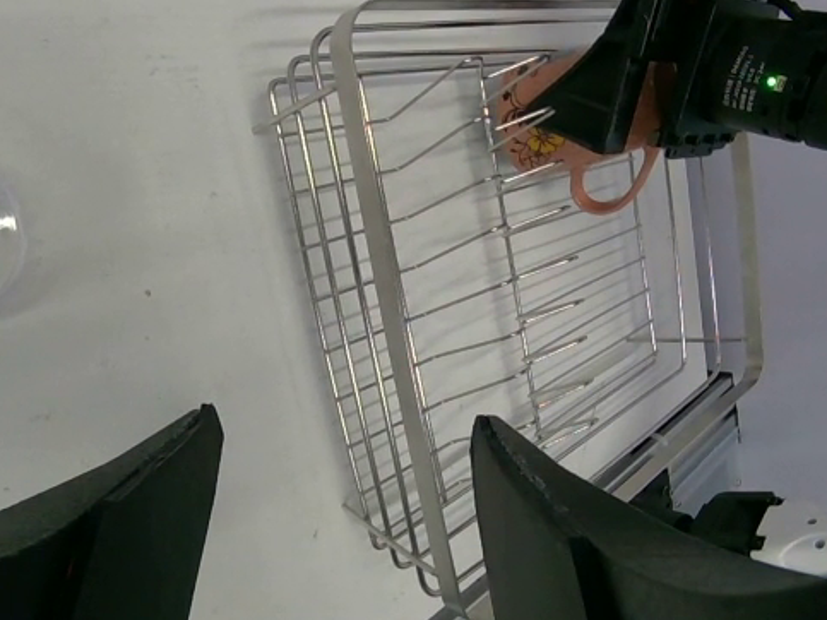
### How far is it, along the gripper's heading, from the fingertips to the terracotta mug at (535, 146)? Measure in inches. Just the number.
12.2

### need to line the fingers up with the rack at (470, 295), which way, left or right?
right

